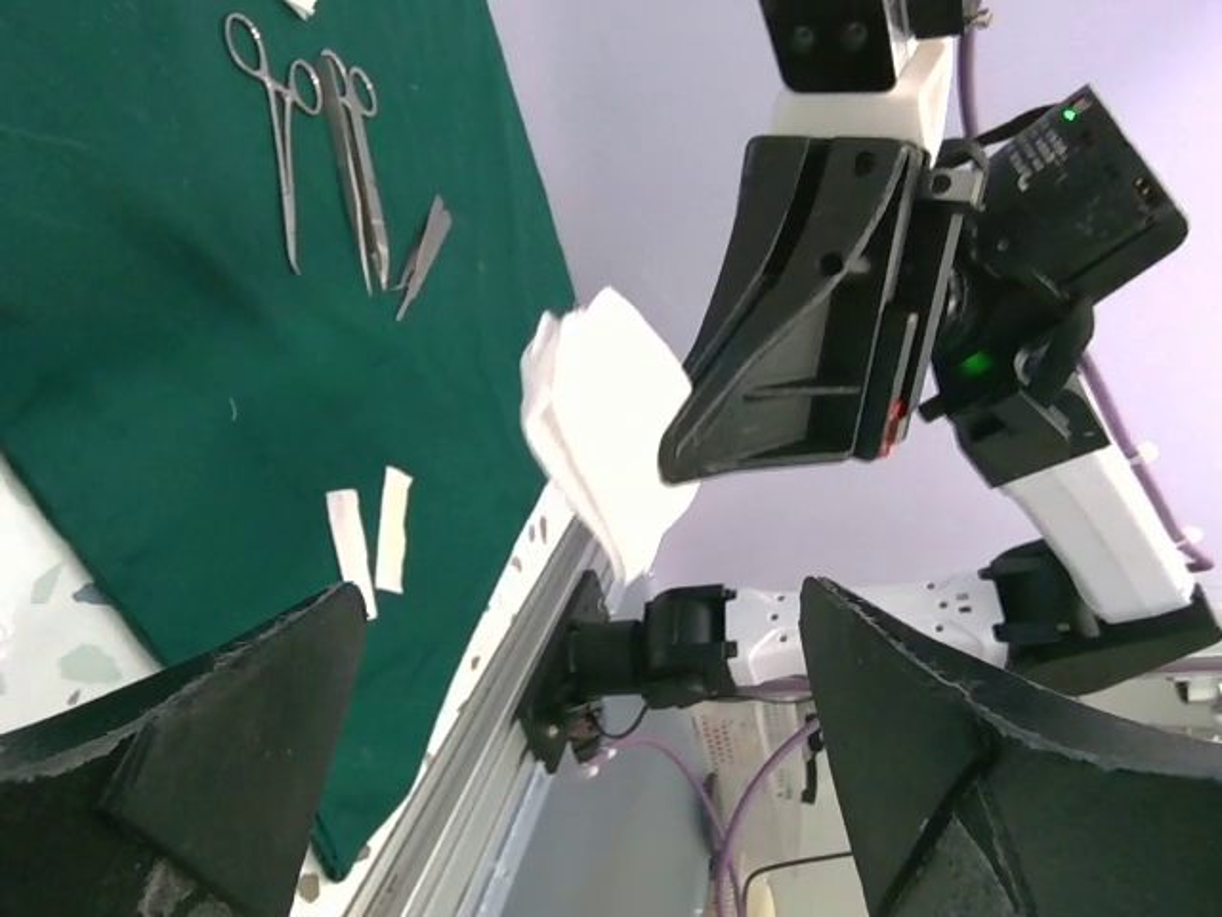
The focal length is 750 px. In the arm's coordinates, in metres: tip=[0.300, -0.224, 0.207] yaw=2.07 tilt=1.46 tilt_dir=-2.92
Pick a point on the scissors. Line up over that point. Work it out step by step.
Scissors: pixel (346, 104)
Where the gripper would land: left of the picture
Gap right in the picture ≈ 0.097 m
Gap up in the picture ≈ 0.333 m
Picture right, in the arm's axes = (cos(yaw), sin(yaw)) = (cos(2.07), sin(2.07)) = (-0.479, 0.878)
Picture up, in the arm's axes = (-sin(yaw), cos(yaw)) = (-0.878, -0.479)
Move = gap right × picture right + gap up × picture up = 0.097 × (-0.479, 0.878) + 0.333 × (-0.878, -0.479) = (-0.339, -0.074) m
Target = tip + move = (0.300, -0.224) + (-0.339, -0.074) = (-0.039, -0.298) m
Distance to move = √((-0.339)² + (-0.074)²) = 0.347 m
Lined up before moving (within 0.02 m)? 0.347 ≥ 0.02, so no
